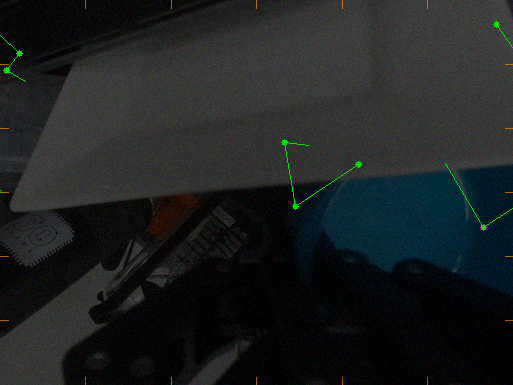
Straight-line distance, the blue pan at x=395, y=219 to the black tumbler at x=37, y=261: twenty-six centimetres.
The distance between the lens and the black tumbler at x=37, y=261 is twenty-nine centimetres.
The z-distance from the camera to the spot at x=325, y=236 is fifteen centimetres.
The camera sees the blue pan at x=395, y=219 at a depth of nineteen centimetres.
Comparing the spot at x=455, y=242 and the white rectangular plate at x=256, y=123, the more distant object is the spot at x=455, y=242.
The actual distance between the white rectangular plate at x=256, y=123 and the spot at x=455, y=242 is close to twelve centimetres.
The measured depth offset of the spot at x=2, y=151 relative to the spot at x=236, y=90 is six centimetres.
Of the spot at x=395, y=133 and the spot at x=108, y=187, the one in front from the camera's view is the spot at x=395, y=133.
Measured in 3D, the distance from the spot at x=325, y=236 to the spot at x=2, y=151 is nineteen centimetres.
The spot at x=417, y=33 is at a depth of thirteen centimetres.
